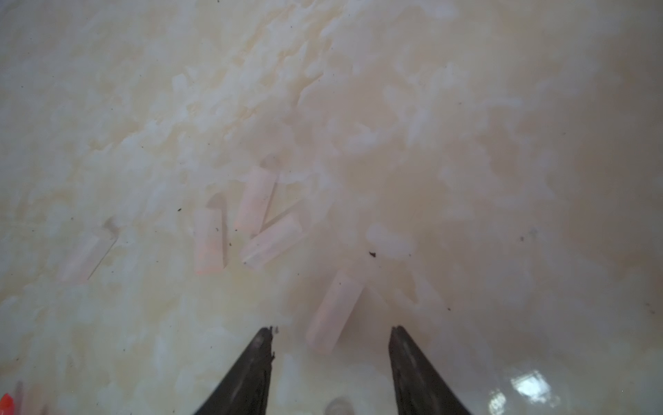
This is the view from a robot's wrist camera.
[request] What's the camera depth reading for the spot at pixel (x=122, y=236)? Answer in cm. Tell me briefly.
[reply] Along the camera's viewing axis, the spot at pixel (x=122, y=236) is 16.5 cm out.
[request] What's the range from the camera to the spot at pixel (x=310, y=80)? Answer in cm. Tell me briefly.
[reply] The range from the camera to the spot at pixel (x=310, y=80) is 15.3 cm.
[request] Tell me if the spot at pixel (x=530, y=125) is beyond 20 cm from the camera. Return a boolean.
[reply] false
